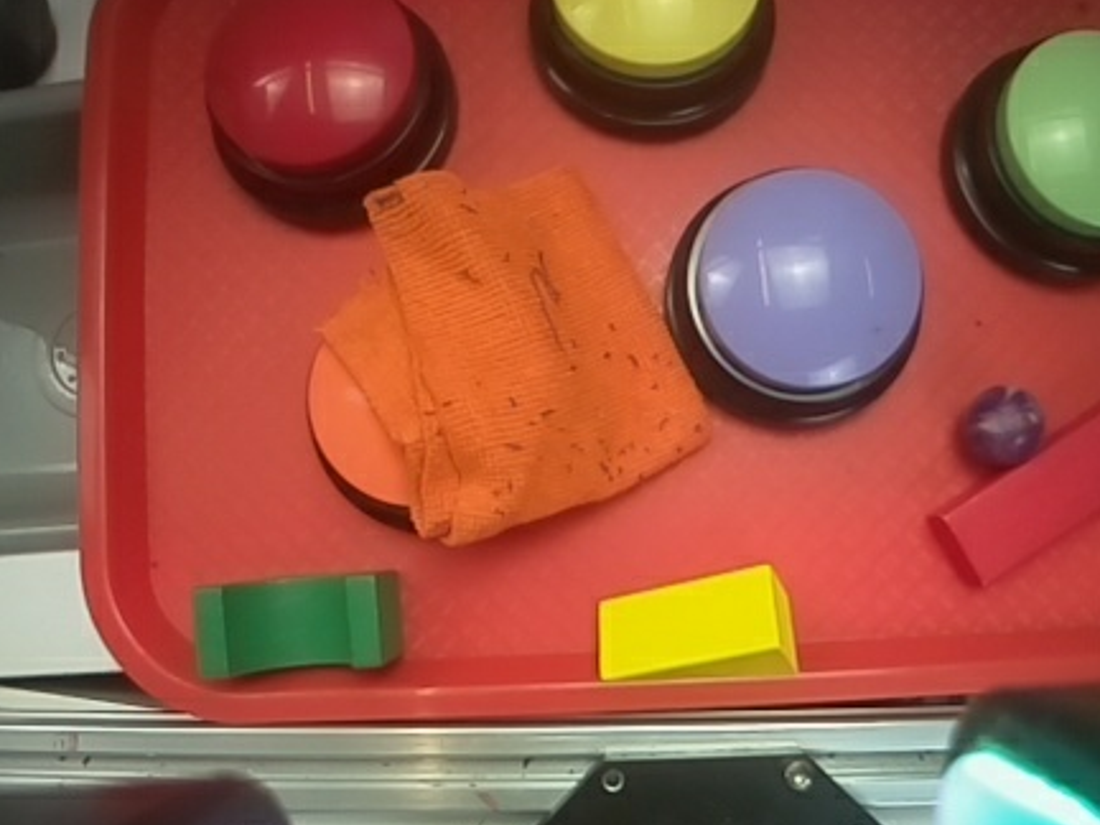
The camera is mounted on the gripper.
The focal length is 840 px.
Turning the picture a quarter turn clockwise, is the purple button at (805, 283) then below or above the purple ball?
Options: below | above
above
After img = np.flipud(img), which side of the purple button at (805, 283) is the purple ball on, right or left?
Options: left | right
right
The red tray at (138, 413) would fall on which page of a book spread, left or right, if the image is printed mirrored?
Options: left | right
right
